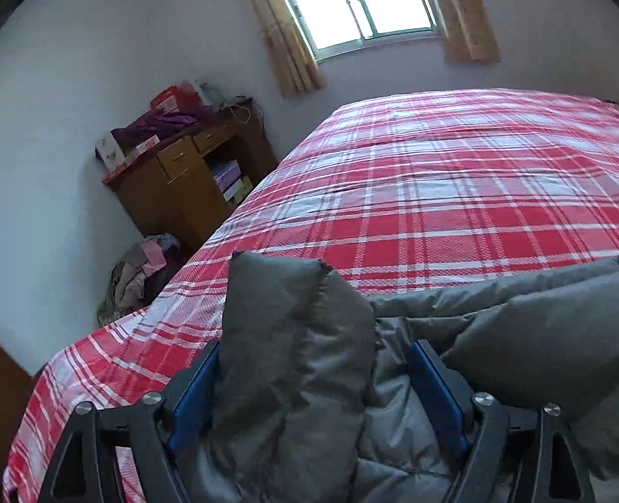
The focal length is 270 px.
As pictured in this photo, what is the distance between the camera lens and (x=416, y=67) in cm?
142.5

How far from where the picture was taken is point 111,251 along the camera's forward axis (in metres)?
1.393

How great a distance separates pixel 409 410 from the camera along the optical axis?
0.278 feet

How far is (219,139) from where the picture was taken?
161.1cm

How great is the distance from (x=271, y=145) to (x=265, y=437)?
234.9 cm

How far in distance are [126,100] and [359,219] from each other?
2.140 meters

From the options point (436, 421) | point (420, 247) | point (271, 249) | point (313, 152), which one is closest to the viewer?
point (436, 421)

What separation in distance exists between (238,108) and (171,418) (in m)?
2.107

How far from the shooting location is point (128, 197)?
1.411m

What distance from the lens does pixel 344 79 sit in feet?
5.402

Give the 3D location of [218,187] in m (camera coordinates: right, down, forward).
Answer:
(-0.573, -0.408, 1.596)

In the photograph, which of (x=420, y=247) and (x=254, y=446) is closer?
(x=254, y=446)

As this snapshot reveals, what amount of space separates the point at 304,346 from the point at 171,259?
1555mm

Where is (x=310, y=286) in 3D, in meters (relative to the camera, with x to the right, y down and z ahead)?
(0.000, 0.014, 0.109)

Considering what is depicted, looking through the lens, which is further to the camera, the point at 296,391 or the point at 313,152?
the point at 313,152

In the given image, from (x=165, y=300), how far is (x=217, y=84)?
2278mm

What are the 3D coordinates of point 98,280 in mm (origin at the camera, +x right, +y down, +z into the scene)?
(-1321, 154, 1286)

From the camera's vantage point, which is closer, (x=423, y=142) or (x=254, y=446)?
(x=254, y=446)

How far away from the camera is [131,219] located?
154.2cm

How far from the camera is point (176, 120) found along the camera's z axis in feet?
4.307

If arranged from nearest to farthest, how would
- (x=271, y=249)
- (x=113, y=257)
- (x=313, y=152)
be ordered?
(x=271, y=249)
(x=313, y=152)
(x=113, y=257)

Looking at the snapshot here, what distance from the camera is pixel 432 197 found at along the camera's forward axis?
27.1 centimetres

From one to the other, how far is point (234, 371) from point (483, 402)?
3.61 inches
